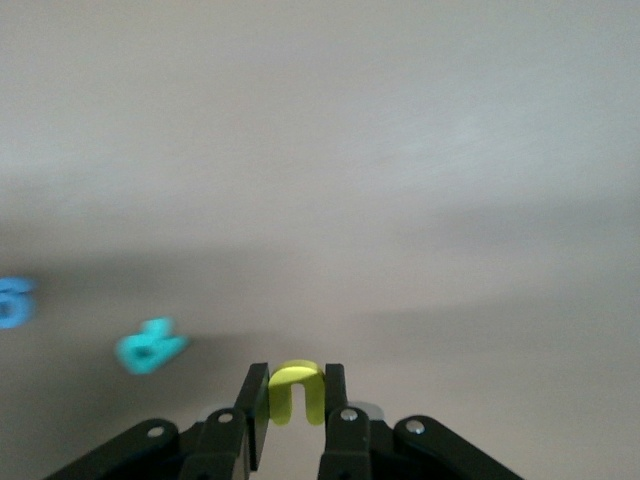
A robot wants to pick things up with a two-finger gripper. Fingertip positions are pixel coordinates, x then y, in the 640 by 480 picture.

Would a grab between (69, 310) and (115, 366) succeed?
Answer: No

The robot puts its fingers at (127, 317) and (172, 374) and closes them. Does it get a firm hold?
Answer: Yes

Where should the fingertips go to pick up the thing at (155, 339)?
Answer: [[130, 316], [178, 370]]

